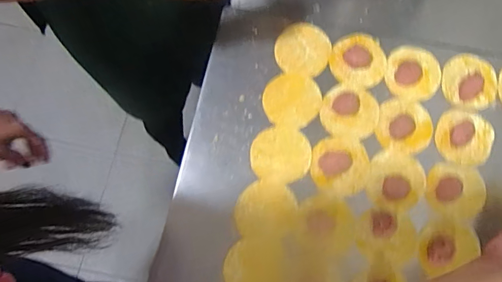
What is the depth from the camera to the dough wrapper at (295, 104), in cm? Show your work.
Edge pixels: (261, 101), (321, 101)
True size across the line of sight ≈ 8.8 cm
Size in pixels = 321 - 261 = 60 px
Focal length ≈ 400 px
Distance from the camera = focal length · true size / size in pixels = 400 · 8.8 / 60 = 58.7 cm
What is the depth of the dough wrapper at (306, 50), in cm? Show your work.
Edge pixels: (274, 49), (331, 49)
True size across the line of sight ≈ 8.8 cm
Size in pixels = 331 - 274 = 57 px
Distance from the camera = focal length · true size / size in pixels = 400 · 8.8 / 57 = 61.8 cm
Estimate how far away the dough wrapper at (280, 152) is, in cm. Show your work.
Edge pixels: (249, 155), (311, 155)
True size across the line of sight ≈ 8.8 cm
Size in pixels = 311 - 249 = 62 px
Distance from the camera = focal length · true size / size in pixels = 400 · 8.8 / 62 = 56.8 cm
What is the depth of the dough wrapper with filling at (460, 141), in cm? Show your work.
Edge pixels: (433, 137), (495, 137)
True size across the line of sight ≈ 8.9 cm
Size in pixels = 495 - 433 = 62 px
Distance from the camera = focal length · true size / size in pixels = 400 · 8.9 / 62 = 57.4 cm
